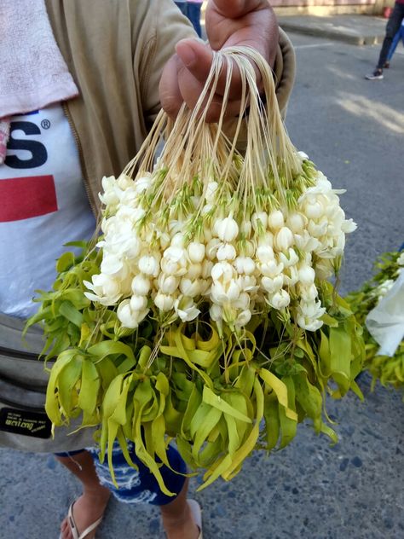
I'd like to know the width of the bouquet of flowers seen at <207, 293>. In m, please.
About 0.288 meters
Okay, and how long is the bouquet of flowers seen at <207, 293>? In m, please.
About 0.405 meters
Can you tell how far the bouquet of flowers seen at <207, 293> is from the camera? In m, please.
About 0.700 meters
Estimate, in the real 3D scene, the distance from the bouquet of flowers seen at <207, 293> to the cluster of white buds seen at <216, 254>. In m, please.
About 0.038 meters
